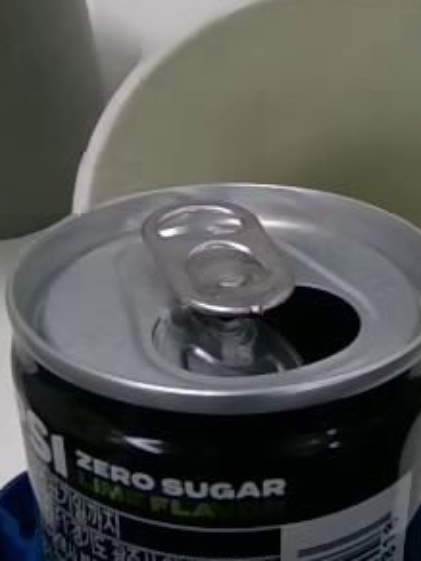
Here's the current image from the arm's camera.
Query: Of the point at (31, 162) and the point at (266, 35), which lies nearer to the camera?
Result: point at (266, 35)
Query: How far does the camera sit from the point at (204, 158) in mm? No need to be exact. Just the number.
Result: 350
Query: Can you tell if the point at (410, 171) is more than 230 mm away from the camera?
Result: yes
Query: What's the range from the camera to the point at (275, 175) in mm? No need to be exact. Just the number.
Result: 390
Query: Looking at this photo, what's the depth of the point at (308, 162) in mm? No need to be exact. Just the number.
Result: 390
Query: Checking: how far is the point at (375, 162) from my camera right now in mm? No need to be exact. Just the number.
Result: 390
